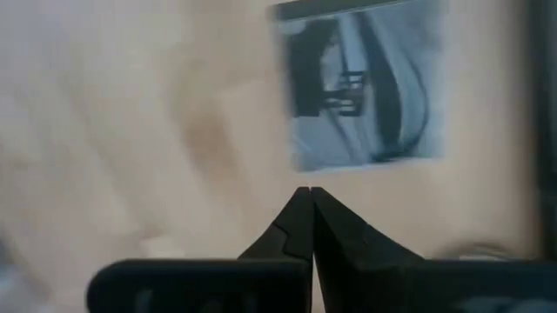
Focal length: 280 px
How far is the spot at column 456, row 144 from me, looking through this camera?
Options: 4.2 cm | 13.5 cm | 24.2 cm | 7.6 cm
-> 24.2 cm
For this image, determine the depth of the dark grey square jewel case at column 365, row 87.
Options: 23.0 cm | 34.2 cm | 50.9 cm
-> 23.0 cm
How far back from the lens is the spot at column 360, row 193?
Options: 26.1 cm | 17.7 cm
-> 26.1 cm
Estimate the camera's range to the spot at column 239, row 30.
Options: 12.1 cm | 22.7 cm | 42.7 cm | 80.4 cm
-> 22.7 cm
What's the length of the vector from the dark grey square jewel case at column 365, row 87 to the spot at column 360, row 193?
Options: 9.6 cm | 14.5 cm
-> 9.6 cm
